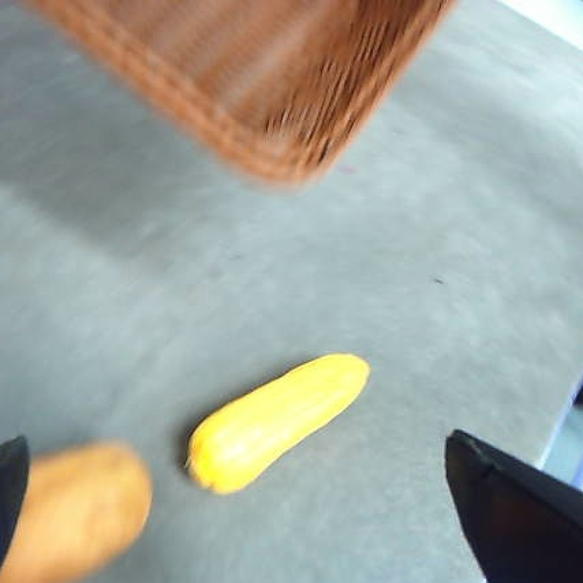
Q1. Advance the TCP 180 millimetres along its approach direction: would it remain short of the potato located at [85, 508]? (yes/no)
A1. No

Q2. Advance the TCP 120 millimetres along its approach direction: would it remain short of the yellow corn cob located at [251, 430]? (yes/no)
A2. Yes

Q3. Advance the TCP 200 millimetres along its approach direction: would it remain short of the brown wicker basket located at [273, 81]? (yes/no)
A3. Yes

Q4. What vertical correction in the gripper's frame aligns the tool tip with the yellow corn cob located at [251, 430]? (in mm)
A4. 105 millimetres down

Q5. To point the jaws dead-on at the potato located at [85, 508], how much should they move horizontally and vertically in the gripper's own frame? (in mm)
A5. 72 millimetres to the left, 108 millimetres down

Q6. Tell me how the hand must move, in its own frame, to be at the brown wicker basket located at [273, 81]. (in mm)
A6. 23 millimetres to the right, 82 millimetres up, 334 millimetres forward

